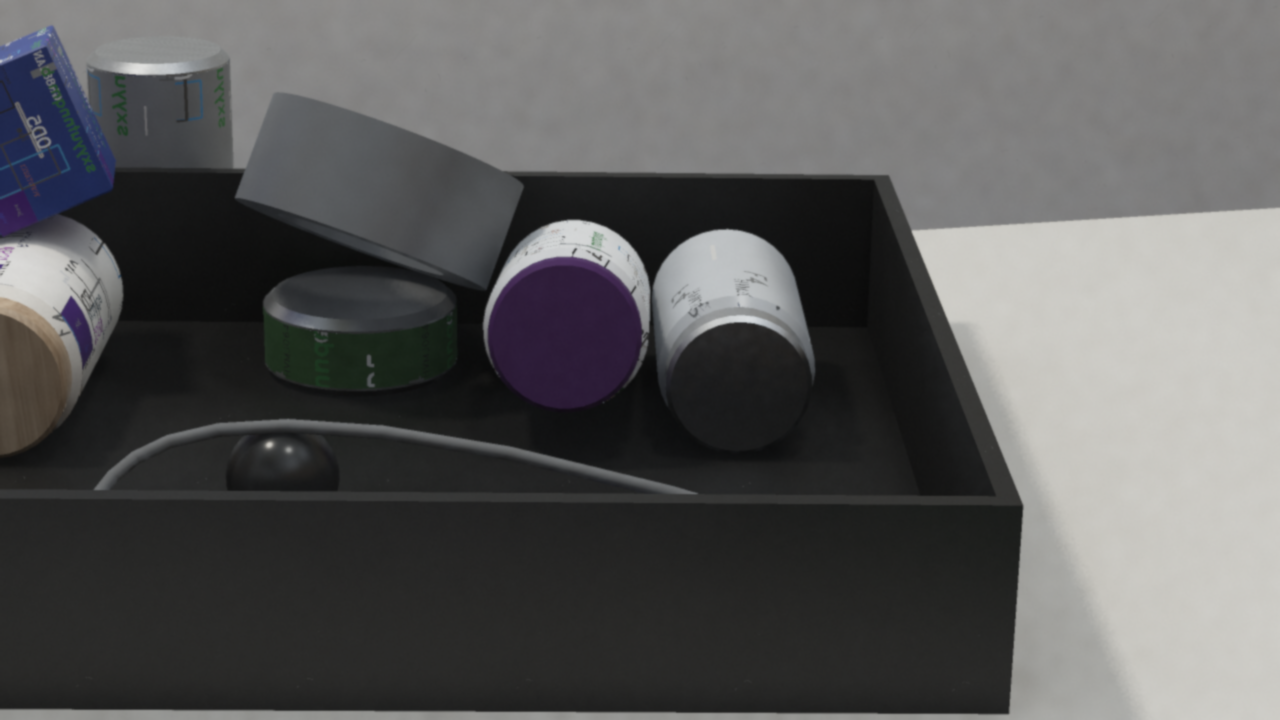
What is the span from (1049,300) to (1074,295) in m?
0.016

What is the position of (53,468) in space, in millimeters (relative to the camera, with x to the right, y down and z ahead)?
(-235, 43, 1079)

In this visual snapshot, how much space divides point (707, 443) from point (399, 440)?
5.92 inches

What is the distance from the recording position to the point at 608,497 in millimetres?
870

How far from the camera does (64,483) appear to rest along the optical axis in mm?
1064

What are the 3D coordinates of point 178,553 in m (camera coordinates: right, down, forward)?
(-0.149, 0.062, 0.868)

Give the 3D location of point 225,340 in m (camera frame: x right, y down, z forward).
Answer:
(-0.190, -0.009, 1.230)

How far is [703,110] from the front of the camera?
5.703ft

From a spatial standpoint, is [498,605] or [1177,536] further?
[1177,536]

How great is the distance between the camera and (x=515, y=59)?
1695 mm

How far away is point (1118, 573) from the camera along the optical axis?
1.005 metres

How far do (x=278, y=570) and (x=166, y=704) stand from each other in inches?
2.42

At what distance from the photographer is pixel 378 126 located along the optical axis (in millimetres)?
1109

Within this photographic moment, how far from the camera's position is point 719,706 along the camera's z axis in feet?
2.922

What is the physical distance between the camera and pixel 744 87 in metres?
1.740

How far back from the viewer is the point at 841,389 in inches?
46.51

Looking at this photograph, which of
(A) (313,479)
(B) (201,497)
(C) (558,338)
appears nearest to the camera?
(B) (201,497)

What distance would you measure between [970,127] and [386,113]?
1.291ft

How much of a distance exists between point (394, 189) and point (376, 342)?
0.077 m

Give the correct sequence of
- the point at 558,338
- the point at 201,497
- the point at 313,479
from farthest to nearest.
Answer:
the point at 558,338 → the point at 313,479 → the point at 201,497

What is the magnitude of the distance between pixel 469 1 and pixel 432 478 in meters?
0.658
